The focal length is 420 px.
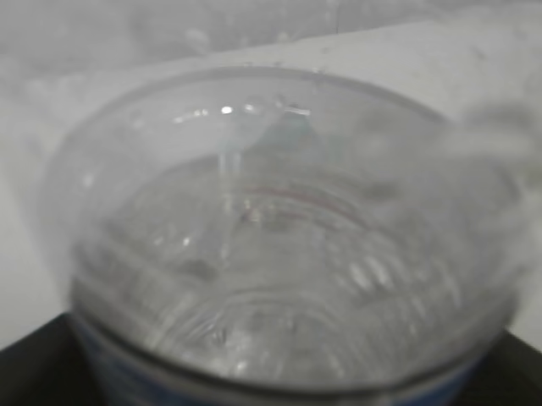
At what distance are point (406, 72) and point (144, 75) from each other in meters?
0.245

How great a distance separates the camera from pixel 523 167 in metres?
0.281

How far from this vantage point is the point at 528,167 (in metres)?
0.281

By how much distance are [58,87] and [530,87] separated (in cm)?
41.4

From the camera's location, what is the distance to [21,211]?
8.70 inches

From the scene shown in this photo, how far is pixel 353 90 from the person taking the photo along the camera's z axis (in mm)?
366

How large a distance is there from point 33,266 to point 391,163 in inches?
8.42

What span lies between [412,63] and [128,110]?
282 mm

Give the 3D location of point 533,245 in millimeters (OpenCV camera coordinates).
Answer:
(138, 30, 222)

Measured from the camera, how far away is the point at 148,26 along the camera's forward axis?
1.273 ft

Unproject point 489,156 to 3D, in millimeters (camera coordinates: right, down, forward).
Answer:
(150, -22, 290)

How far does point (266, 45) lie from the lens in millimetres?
466

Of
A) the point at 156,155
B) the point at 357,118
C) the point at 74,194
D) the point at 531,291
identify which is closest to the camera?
the point at 531,291

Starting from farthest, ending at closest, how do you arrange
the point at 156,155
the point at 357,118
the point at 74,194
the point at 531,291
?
the point at 357,118 → the point at 156,155 → the point at 74,194 → the point at 531,291

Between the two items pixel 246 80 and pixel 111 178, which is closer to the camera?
pixel 111 178

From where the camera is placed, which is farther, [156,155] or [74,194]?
[156,155]

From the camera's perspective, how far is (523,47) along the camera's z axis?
0.476 m

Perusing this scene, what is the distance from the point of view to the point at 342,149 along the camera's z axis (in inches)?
11.34

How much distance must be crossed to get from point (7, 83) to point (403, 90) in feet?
1.086

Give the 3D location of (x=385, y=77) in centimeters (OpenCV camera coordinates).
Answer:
(10.8, -10.5, 39.3)

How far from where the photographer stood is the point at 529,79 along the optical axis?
405 mm

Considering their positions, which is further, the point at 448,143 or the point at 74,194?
the point at 448,143

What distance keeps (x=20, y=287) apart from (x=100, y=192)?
6.9 centimetres
